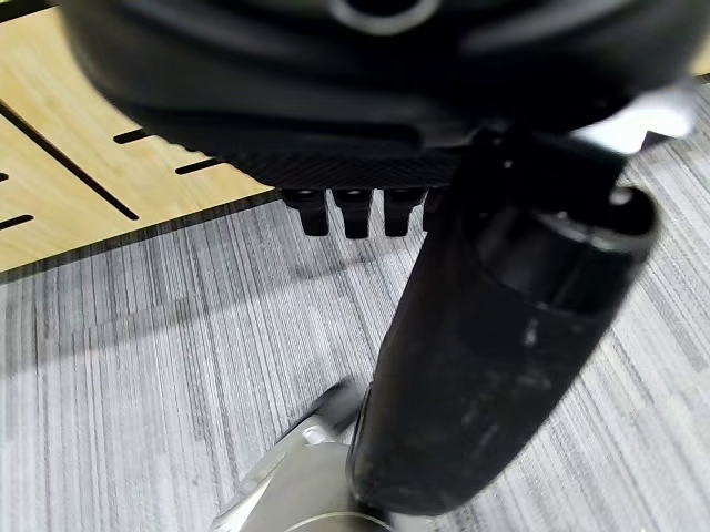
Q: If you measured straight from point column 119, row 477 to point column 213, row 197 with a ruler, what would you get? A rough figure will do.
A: Approx. 525 mm
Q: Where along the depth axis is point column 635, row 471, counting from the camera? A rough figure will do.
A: Approx. 568 mm
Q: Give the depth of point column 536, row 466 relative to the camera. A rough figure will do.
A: Approx. 575 mm
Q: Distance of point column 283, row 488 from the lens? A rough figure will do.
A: Approx. 213 mm
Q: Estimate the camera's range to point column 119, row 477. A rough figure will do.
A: Approx. 583 mm
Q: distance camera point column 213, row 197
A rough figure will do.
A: Approx. 669 mm
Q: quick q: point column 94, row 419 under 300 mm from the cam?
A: No
